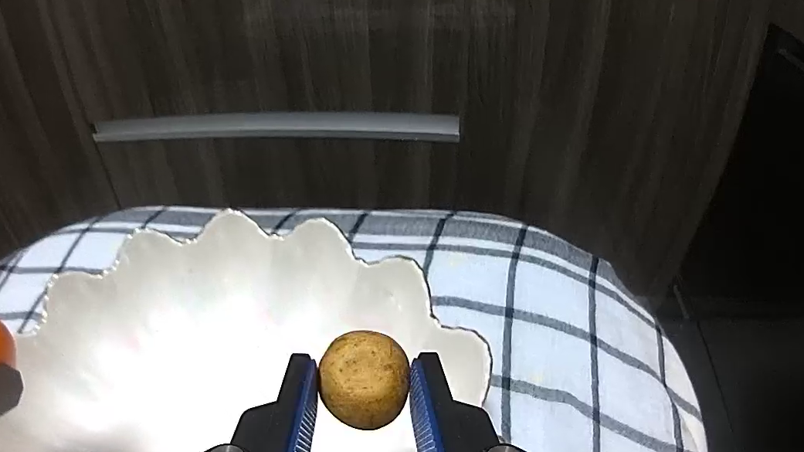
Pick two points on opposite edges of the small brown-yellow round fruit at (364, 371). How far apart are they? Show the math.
True size ≈ 2.6 cm
Opposite edges: (364, 331), (364, 429)
Size in pixels = 429 - 331 = 98 px
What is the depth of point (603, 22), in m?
0.49
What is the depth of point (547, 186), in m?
0.67
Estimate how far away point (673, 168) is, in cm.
60.2
